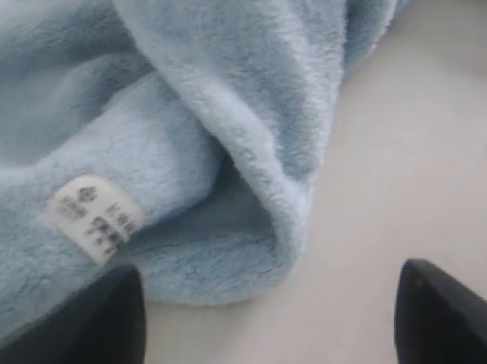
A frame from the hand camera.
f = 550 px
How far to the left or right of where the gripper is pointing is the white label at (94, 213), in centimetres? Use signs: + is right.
-5.8
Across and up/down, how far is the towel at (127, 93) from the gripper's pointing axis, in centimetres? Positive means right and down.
[-5.8, -2.8]
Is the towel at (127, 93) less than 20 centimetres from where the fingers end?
yes
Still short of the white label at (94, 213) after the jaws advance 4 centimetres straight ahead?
yes
